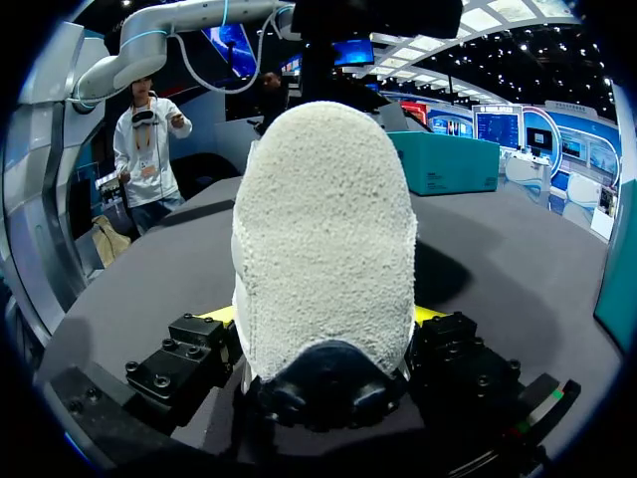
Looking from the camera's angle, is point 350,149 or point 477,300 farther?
point 477,300

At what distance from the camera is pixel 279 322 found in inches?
2.50

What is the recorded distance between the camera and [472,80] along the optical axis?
391.9 centimetres

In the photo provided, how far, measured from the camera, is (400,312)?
65 millimetres

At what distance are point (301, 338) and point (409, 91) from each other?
7.002m

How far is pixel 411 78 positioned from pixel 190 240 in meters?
7.067

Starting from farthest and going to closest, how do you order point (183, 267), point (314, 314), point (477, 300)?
point (183, 267) > point (477, 300) > point (314, 314)

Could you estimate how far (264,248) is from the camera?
0.218ft

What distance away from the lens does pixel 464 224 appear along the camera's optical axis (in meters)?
0.276

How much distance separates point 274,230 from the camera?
67 millimetres

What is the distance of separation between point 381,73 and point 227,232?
265.53 inches

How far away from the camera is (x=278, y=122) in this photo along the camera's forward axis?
0.222 feet

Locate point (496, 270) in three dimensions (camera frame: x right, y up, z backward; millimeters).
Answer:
(184, -44, -165)

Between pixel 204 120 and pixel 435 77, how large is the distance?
6340mm

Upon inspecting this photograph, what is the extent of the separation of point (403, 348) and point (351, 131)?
81mm

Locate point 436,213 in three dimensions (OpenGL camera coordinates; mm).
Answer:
(195, 27, -325)

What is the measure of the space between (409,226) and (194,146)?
286.7 cm

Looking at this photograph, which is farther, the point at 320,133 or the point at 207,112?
the point at 207,112

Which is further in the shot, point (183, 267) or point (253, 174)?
point (183, 267)

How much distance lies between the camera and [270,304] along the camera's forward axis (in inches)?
2.54

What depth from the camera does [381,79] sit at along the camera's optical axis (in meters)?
4.951

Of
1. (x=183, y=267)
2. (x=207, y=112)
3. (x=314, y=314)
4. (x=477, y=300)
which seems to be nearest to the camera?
(x=314, y=314)

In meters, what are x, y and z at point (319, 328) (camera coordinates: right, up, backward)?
(-0.001, -0.032, -0.062)
